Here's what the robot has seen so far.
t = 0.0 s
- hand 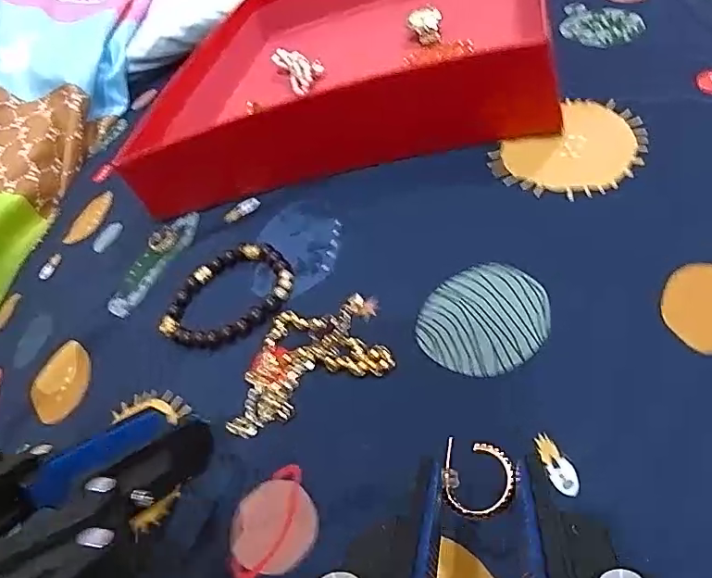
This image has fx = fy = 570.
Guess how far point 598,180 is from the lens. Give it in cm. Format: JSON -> {"result_cm": 22.1}
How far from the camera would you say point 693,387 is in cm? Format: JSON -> {"result_cm": 15.3}
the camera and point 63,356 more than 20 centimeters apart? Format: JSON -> {"result": true}
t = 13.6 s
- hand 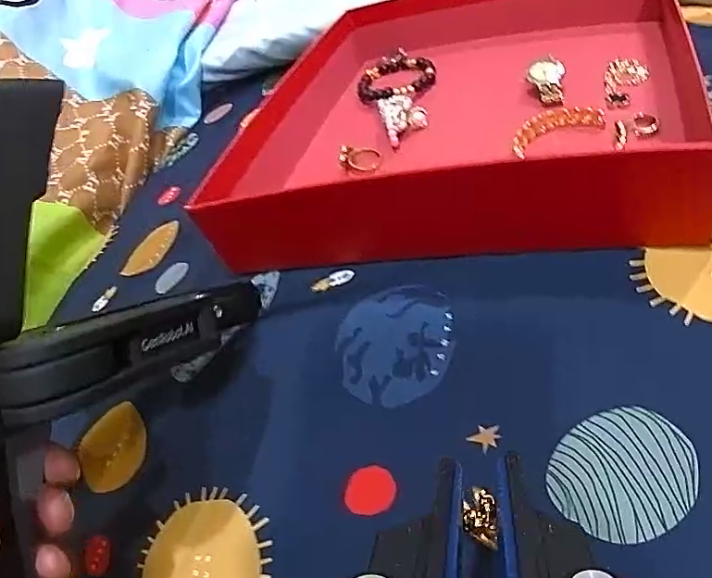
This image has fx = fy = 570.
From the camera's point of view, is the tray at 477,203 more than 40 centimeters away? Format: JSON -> {"result": false}
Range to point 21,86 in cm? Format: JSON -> {"result_cm": 15.0}
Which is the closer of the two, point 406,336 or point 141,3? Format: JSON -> {"result": "point 406,336"}
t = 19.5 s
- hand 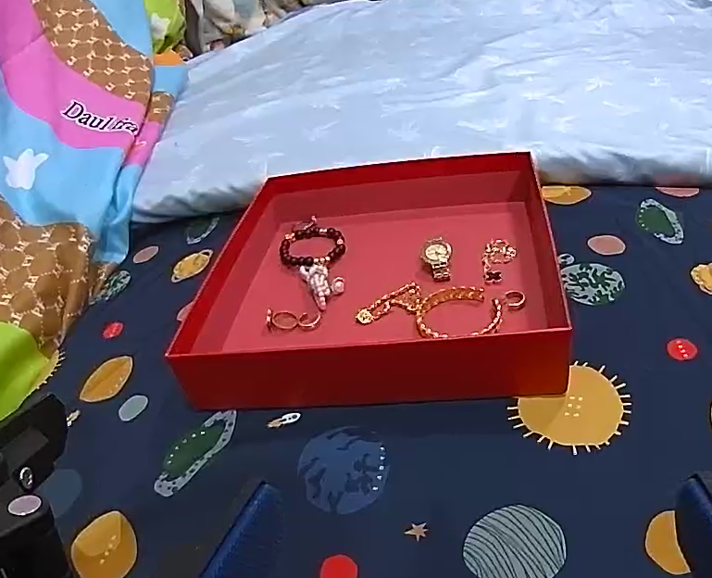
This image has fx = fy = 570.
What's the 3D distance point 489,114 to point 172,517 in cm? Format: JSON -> {"result_cm": 50.0}
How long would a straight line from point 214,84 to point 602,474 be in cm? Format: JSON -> {"result_cm": 86.3}
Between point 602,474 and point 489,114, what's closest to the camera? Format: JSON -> {"result": "point 602,474"}
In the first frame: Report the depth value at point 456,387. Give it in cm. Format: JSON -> {"result_cm": 19.1}
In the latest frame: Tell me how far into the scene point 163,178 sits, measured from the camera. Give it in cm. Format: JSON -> {"result_cm": 61.8}
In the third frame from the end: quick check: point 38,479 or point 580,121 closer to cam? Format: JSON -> {"result": "point 38,479"}
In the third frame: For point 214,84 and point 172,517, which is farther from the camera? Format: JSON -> {"result": "point 214,84"}
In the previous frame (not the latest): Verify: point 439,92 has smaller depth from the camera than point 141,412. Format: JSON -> {"result": false}
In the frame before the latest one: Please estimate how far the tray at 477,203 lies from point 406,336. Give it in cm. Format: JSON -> {"result_cm": 6.1}
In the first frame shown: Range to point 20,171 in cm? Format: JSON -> {"result_cm": 45.9}
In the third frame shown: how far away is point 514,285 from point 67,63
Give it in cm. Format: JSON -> {"result_cm": 68.7}
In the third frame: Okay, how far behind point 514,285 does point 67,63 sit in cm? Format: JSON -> {"result_cm": 29.0}
